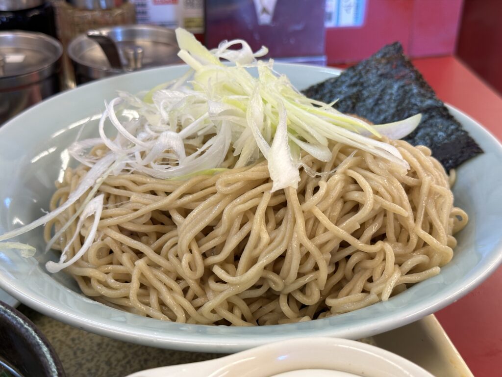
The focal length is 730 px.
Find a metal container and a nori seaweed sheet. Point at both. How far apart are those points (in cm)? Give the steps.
Metal container: at (127, 48), depth: about 50.3 cm
Nori seaweed sheet: at (399, 101), depth: about 39.8 cm
Offset in the image plane: about 17.3 cm
Depth offset = 50.3 - 39.8 = 10.5 cm
Total distance = sqrt(offset in the image plane^2 + depth offset^2) = sqrt(17.3^2 + 10.5^2) = 20.2 cm
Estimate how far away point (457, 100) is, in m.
0.548
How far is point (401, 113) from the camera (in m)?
0.395
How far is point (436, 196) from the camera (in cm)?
33.7
